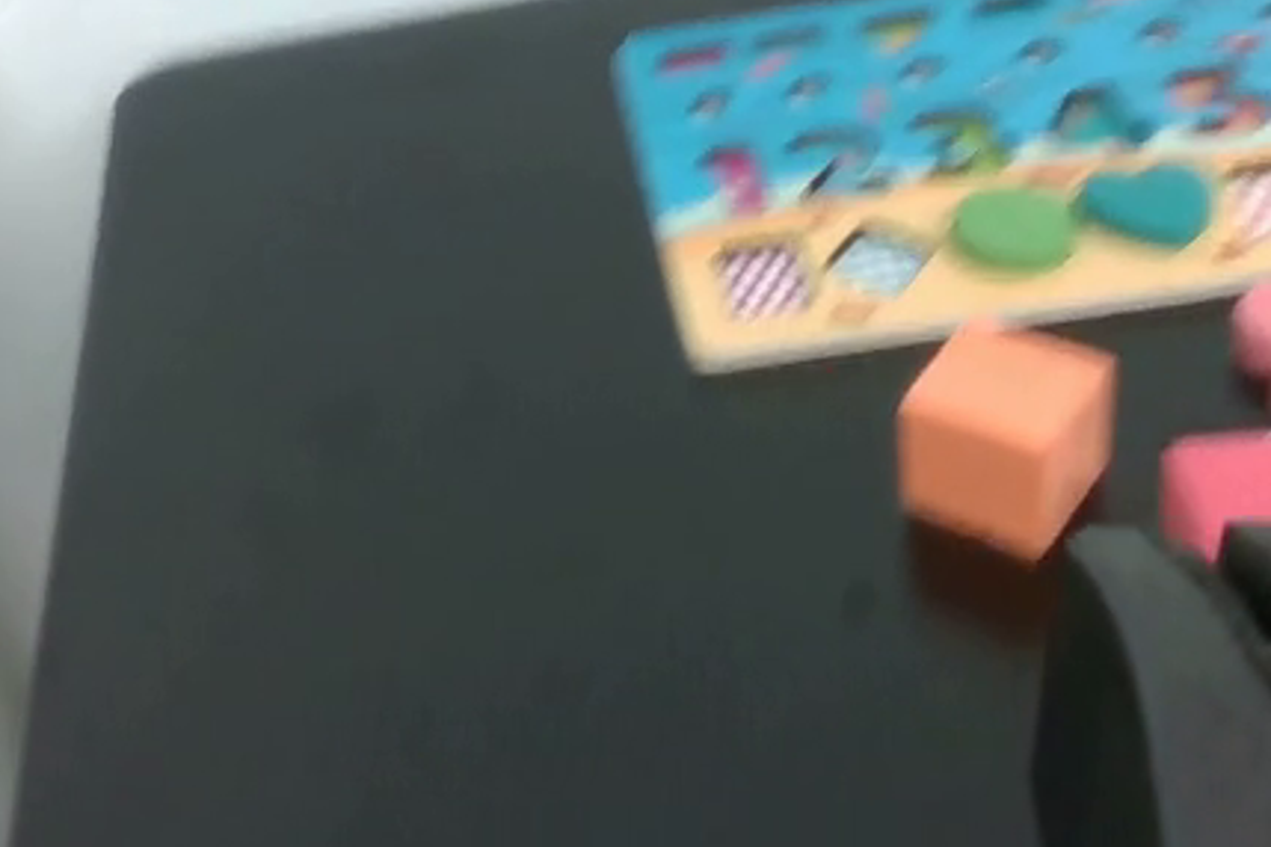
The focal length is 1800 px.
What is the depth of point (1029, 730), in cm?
37.7
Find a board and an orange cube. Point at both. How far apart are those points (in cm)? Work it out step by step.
Board: at (813, 140), depth ≈ 57.4 cm
Orange cube: at (1005, 422), depth ≈ 40.8 cm
Offset in the image plane ≈ 7.1 cm
Depth offset = 57.4 - 40.8 = 16.6 cm
Straight-line distance = √(offset in the image plane² + depth offset²) = √(7.1² + 16.6²) = 18.1 cm
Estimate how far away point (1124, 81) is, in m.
0.575
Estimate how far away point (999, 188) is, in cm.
52.8
